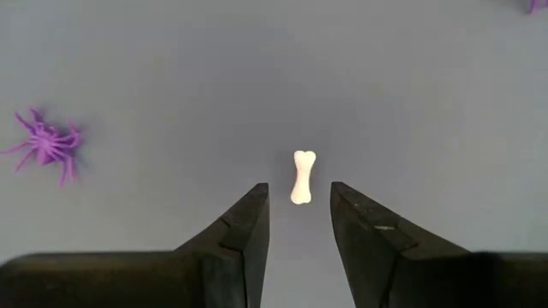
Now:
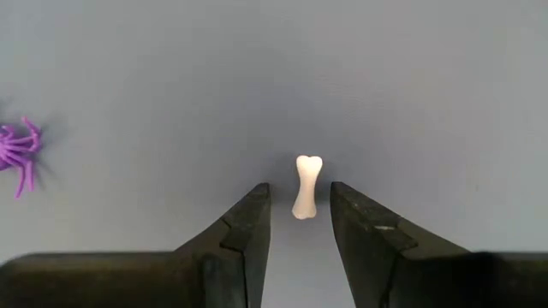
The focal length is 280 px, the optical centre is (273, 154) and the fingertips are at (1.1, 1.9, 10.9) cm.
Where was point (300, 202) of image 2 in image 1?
[297, 190]
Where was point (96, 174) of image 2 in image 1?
[125, 167]
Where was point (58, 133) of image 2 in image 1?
[94, 133]
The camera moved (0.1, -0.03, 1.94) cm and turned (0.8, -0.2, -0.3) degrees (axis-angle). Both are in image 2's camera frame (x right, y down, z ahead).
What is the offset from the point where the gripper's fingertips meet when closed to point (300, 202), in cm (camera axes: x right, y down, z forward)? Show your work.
In image 1: (297, 190)
Lens distortion: small
With the camera's turn undone = (297, 190) rotated by (-0.8, 0.2, 0.3) degrees = (298, 194)
Parallax in y = 194 - 202 = -8 px, too small to triangulate
Estimated depth ≈ 10.8 cm
Right of the camera = (x - centre x) × depth / focal length = (300 - 273) × 10.8 / 280 = 1.0 cm
Down from the camera = (y - centre y) × depth / focal length = (202 - 154) × 10.8 / 280 = 1.9 cm
From the fingertips = (right, down, depth) - fingertips = (1.0, 1.9, 10.8) - (1.1, 1.9, 10.9) = (-0.1, 0.0, -0.1) cm
Between the fingers? yes
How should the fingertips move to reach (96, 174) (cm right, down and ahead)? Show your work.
In image 1: (125, 167)
Lens distortion: small
With the camera's turn undone = (125, 167) rotated by (-0.8, 0.2, 0.3) degrees = (126, 170)
Parallax in x = 126 - 96 = 30 px
Pixels from centre = 126 - 273 = -147 px
Depth = (focal length × move right - pixels from centre × move ahead) / parallax = (280 × 0.1 - (-147) × 1.94) / 30 = (28 - (-285.18)) / 30 = 313.18 / 30 = 10.4 cm
Right of the camera = (x - centre x) × depth / focal length = (96 - 273) × 10.4 / 280 = -6.6 cm
Down from the camera = (y - centre y) × depth / focal length = (174 - 154) × 10.4 / 280 = 0.7 cm
From the fingertips = (right, down, depth) - fingertips = (-6.6, 0.7, 10.4) - (1.1, 1.9, 10.9) = (-7.7, -1.2, -0.5) cm
Between the fingers? no
